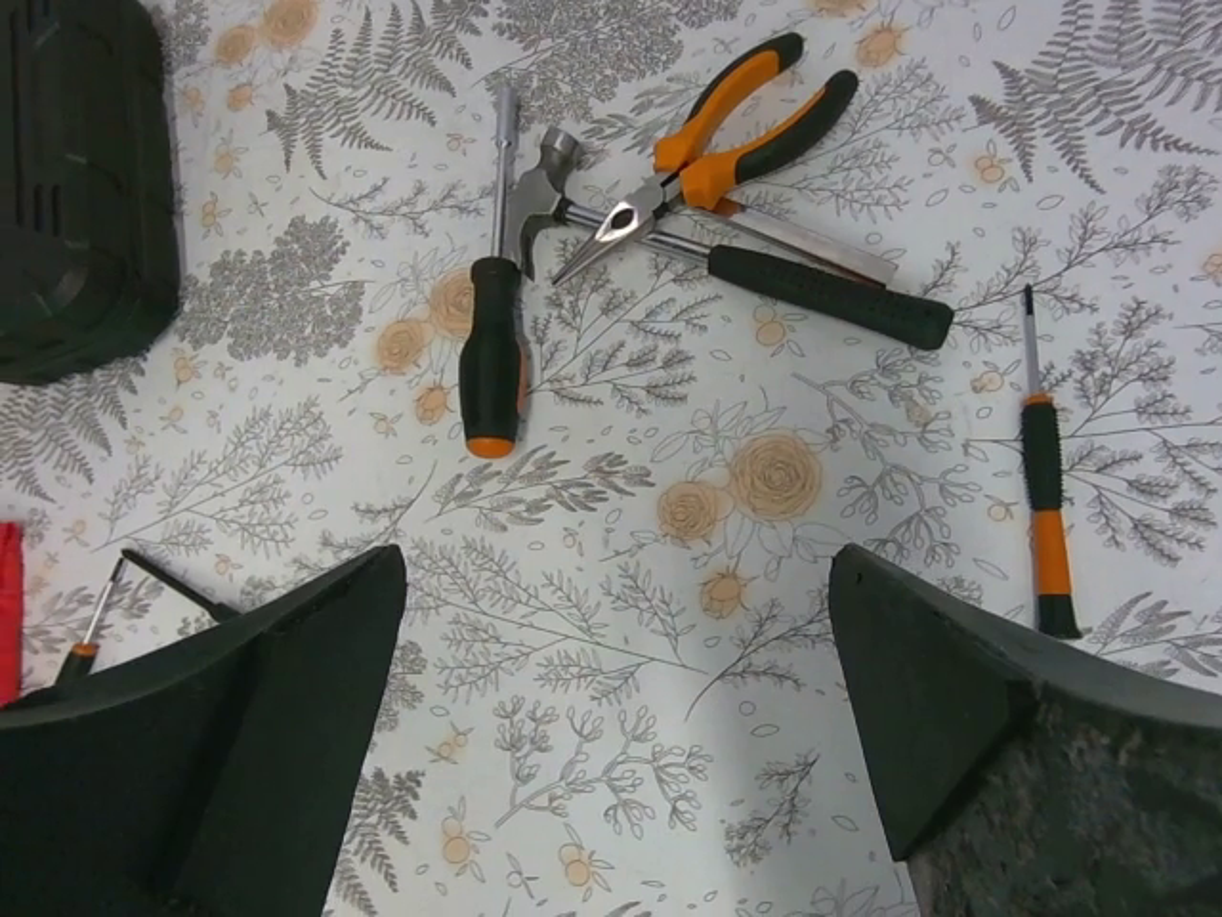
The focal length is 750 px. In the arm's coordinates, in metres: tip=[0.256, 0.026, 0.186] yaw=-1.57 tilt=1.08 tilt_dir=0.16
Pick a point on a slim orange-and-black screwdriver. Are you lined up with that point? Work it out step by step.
Slim orange-and-black screwdriver: pixel (1041, 518)
Spot straight below the gripper: (739, 586)
Offset right in the picture ≈ 0.119 m
Offset up in the picture ≈ 0.024 m
Picture right, in the arm's axes = (cos(yaw), sin(yaw)) = (cos(-1.57), sin(-1.57)) = (0.001, -1.000)
Picture up, in the arm's axes = (-sin(yaw), cos(yaw)) = (1.000, 0.001)
Move = offset right × picture right + offset up × picture up = 0.119 × (0.001, -1.000) + 0.024 × (1.000, 0.001) = (0.024, -0.119) m
New position = tip + move = (0.256, 0.026) + (0.024, -0.119) = (0.280, -0.093) m
Distance to move = √(0.024² + (-0.119)²) = 0.121 m
Lined up (within 0.02 m)? 0.121 ≥ 0.02, so no
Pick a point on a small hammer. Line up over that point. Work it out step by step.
Small hammer: pixel (802, 285)
Spot straight below the gripper: (739, 586)
Offset right in the picture ≈ 0.033 m
Offset up in the picture ≈ 0.128 m
Picture right, in the arm's axes = (cos(yaw), sin(yaw)) = (cos(-1.57), sin(-1.57)) = (0.001, -1.000)
Picture up, in the arm's axes = (-sin(yaw), cos(yaw)) = (1.000, 0.001)
Move = offset right × picture right + offset up × picture up = 0.033 × (0.001, -1.000) + 0.128 × (1.000, 0.001) = (0.128, -0.033) m
New position = tip + move = (0.256, 0.026) + (0.128, -0.033) = (0.384, -0.007) m
Distance to move = √(0.128² + (-0.033)²) = 0.132 m
Already lined up (within 0.02 m)? 0.132 ≥ 0.02, so no
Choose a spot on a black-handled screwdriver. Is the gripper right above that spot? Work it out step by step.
Black-handled screwdriver: pixel (493, 352)
Spot straight below the gripper: (739, 586)
Offset right in the picture ≈ -0.104 m
Offset up in the picture ≈ 0.105 m
Picture right, in the arm's axes = (cos(yaw), sin(yaw)) = (cos(-1.57), sin(-1.57)) = (0.001, -1.000)
Picture up, in the arm's axes = (-sin(yaw), cos(yaw)) = (1.000, 0.001)
Move = offset right × picture right + offset up × picture up = -0.104 × (0.001, -1.000) + 0.105 × (1.000, 0.001) = (0.105, 0.104) m
New position = tip + move = (0.256, 0.026) + (0.105, 0.104) = (0.361, 0.130) m
Distance to move = √(0.105² + 0.104²) = 0.148 m
Lined up (within 0.02 m)? 0.148 ≥ 0.02, so no
